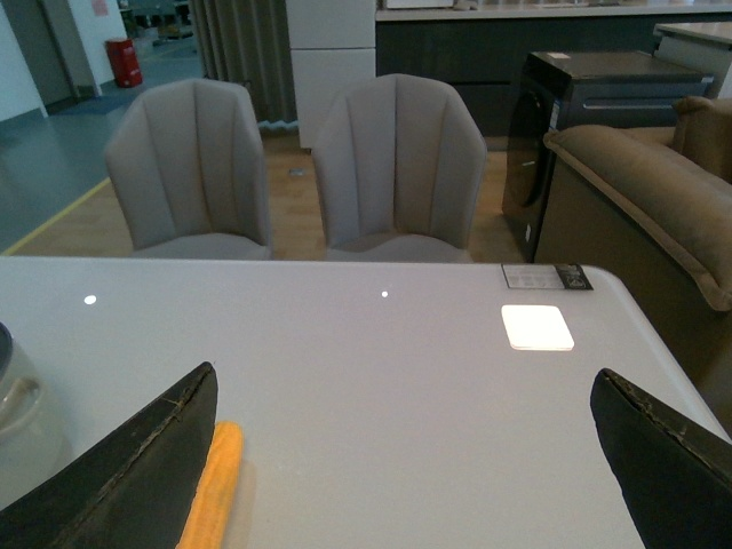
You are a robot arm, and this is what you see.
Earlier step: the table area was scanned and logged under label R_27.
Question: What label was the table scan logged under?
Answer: The table scan was logged under label R_27.

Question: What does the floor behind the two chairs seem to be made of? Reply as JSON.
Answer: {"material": "wood"}

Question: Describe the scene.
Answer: A glossy white table fills the foreground, with an orange elongated object and part of a rounded, pale container on its left side. Two grey padded chairs stand at the far side, and a brown sofa is on the right. Behind them are a dark front-loading appliance, a kitchen-like counter and an open area with a red bin.

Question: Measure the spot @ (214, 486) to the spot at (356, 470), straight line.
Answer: 14.2 centimeters

